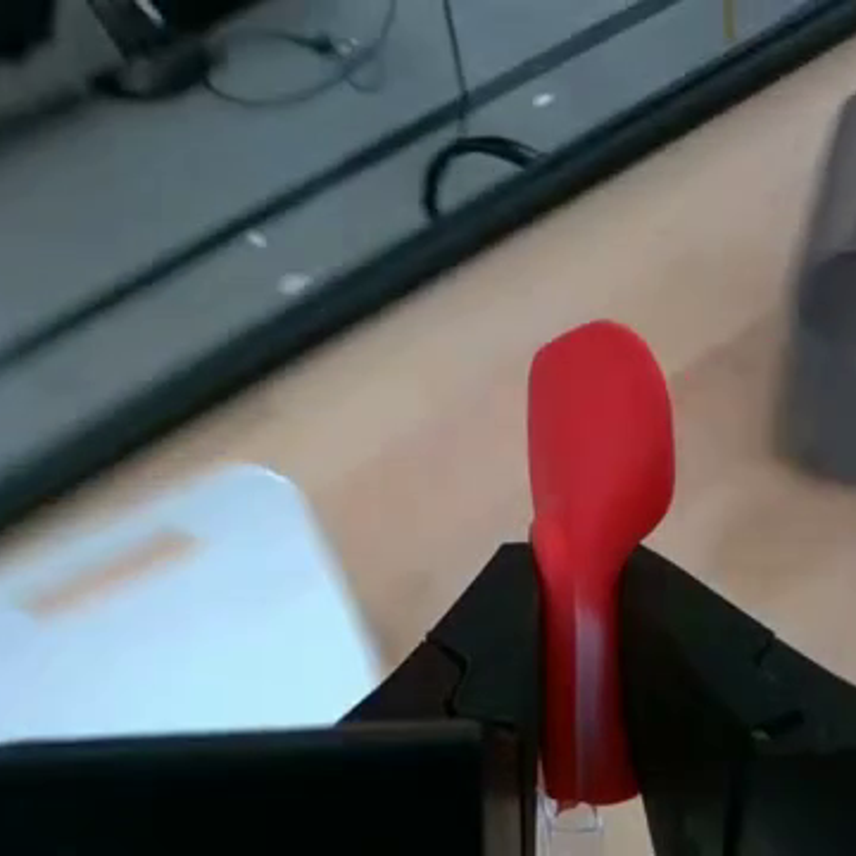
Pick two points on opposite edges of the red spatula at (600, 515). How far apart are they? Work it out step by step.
Actual span ≈ 5.7 cm
Edge pixels: (600, 322), (600, 804)
Span in pixels = 804 - 322 = 482 px
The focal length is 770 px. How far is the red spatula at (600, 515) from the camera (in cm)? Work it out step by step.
Distance from the camera = focal length * actual span / span in pixels = 770 * 5.7 / 482 = 9.1 cm
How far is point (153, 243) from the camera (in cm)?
166.2
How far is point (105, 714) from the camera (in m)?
0.28
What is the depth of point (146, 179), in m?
1.78
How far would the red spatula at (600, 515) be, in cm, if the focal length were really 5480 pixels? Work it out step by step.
Distance from the camera = focal length * actual span / span in pixels = 5480 * 5.7 / 482 = 64.8 cm
